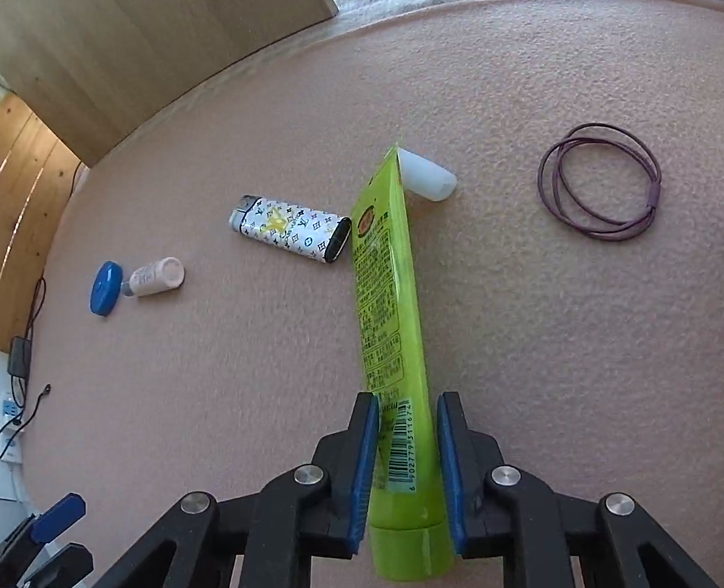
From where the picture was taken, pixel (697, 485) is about 2.9 inches away.
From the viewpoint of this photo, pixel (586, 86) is 5.5 inches away.
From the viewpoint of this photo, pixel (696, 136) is 4.1 inches away.
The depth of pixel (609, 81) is 5.2 inches.
